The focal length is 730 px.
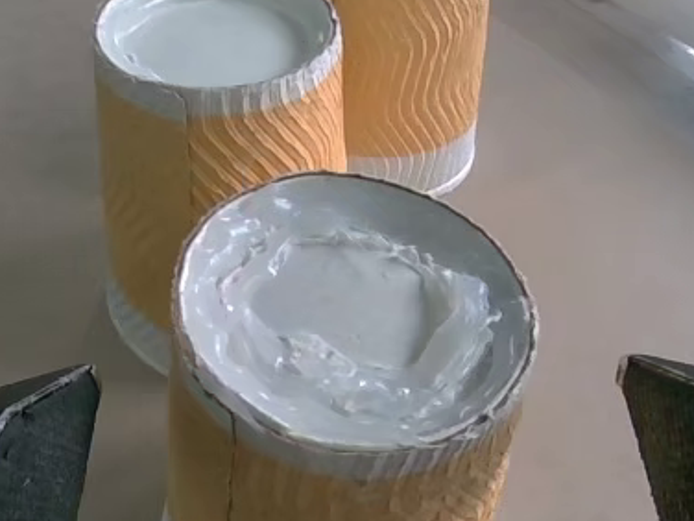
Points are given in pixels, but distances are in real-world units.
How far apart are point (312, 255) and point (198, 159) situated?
45 mm

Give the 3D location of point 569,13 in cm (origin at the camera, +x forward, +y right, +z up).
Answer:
(33.9, 9.9, 11.0)

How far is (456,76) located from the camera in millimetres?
220

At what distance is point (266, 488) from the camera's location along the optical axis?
4.08 inches

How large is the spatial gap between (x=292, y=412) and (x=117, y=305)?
0.112 m

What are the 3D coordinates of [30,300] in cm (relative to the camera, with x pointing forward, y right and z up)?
(20.7, -9.3, -1.2)

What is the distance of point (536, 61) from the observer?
0.311 metres

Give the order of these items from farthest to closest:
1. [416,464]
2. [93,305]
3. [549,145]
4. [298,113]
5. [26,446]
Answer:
[549,145] > [93,305] > [298,113] > [416,464] > [26,446]

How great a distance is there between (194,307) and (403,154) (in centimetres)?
13.5

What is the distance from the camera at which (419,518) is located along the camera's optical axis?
10.8cm

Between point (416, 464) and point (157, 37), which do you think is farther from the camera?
point (157, 37)

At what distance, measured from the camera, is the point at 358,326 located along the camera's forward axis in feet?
0.350

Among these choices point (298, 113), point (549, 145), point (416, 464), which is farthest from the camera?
point (549, 145)

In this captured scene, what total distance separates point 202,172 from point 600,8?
261 mm

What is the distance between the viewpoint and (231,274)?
110mm

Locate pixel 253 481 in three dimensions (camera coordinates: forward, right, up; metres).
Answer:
(0.104, -0.014, -0.032)

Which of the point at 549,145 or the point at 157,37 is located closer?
the point at 157,37

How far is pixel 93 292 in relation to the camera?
0.692 ft

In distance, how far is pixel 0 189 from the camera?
239 mm

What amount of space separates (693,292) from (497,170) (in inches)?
2.88

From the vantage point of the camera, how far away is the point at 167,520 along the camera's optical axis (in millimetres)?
162

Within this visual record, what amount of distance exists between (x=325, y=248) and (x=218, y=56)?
0.206 feet

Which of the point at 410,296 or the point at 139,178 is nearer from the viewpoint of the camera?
the point at 410,296
